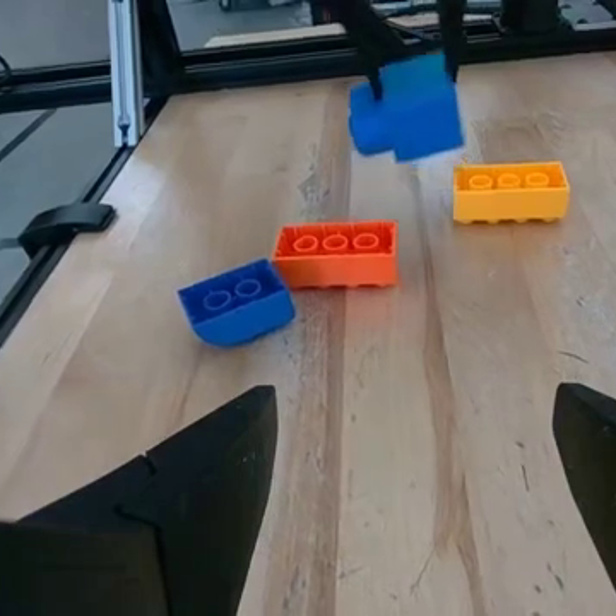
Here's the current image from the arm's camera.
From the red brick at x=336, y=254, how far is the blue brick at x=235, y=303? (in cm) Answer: 5.8 cm
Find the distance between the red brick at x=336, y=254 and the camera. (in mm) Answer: 288 mm
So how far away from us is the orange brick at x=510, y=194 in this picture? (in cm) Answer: 31.7 cm
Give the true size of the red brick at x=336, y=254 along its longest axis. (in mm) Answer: 64 mm
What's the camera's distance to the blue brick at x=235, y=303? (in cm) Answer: 27.2 cm
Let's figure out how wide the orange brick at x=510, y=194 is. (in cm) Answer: 3.6 cm
